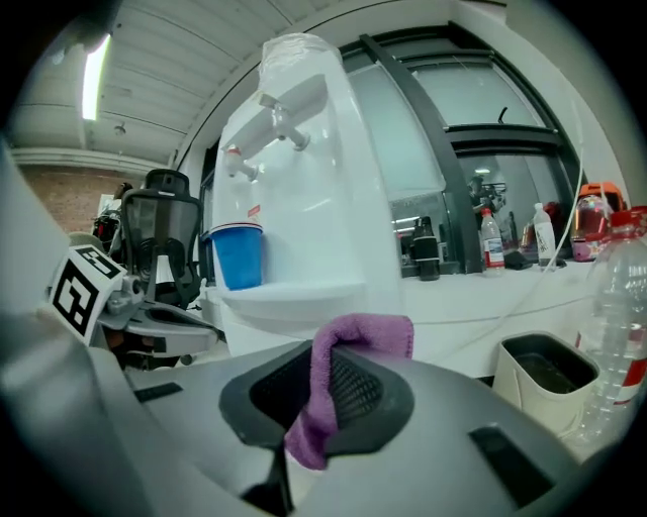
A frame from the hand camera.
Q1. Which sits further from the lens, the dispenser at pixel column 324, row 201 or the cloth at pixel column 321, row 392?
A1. Probably the dispenser.

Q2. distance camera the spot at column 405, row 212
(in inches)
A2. It's 27.6 in away.

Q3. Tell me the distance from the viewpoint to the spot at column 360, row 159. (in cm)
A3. 11.7 cm or so.

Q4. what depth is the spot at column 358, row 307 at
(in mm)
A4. Its depth is about 136 mm.

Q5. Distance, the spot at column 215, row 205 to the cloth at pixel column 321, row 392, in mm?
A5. Approximately 327 mm.

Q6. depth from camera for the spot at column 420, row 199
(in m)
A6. Approximately 0.661 m.

